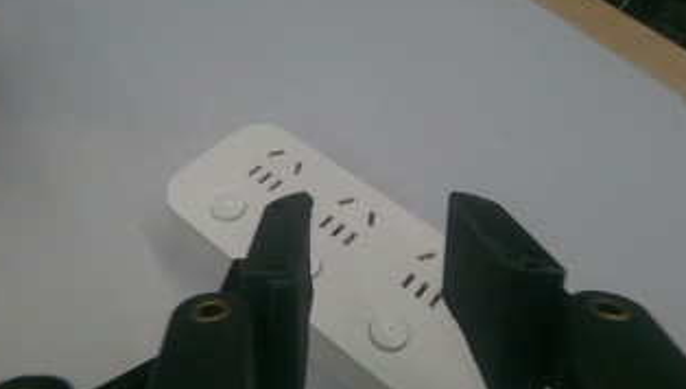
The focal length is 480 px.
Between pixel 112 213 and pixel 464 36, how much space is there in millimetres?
273

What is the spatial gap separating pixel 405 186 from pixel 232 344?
0.21m

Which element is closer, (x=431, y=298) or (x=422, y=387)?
(x=422, y=387)

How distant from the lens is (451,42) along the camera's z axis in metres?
0.35

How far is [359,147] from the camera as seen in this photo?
0.27m

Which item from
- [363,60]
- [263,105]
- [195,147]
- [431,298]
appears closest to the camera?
[431,298]

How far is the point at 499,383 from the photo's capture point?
81mm

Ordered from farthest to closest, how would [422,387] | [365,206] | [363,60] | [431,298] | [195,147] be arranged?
[363,60], [195,147], [365,206], [431,298], [422,387]

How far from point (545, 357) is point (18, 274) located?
0.715 feet

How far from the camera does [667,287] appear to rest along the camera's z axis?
23.7cm

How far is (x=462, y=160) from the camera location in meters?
0.28

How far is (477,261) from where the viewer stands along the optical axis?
88 millimetres

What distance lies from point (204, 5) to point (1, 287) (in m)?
0.24

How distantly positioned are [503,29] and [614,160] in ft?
0.46

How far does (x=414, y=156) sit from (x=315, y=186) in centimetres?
8.4

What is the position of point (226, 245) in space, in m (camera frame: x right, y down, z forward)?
(-0.047, 0.021, 0.189)

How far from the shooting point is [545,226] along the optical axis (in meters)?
0.25

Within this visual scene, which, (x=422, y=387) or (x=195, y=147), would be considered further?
(x=195, y=147)

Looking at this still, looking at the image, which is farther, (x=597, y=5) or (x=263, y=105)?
(x=597, y=5)

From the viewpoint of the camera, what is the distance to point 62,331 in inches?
7.52

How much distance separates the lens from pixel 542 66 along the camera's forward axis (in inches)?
13.48

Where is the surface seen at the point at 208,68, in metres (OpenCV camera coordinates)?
(-0.087, -0.082, 0.306)

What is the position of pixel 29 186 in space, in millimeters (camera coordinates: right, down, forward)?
(-159, -4, 234)
